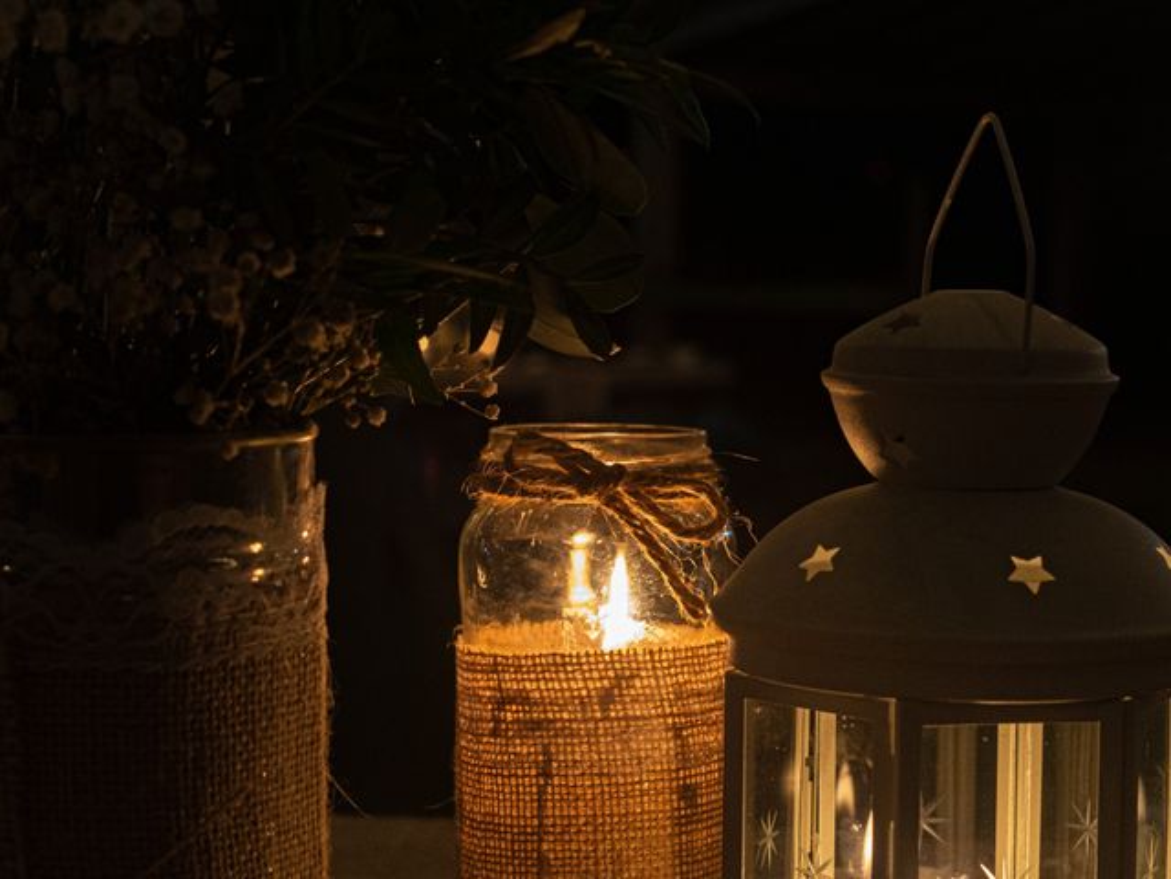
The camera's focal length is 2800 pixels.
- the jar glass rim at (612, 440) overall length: 7.2 centimetres
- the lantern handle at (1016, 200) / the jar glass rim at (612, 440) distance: 16.7 centimetres
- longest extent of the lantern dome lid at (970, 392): 8.2 centimetres
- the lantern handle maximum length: 6.9 centimetres
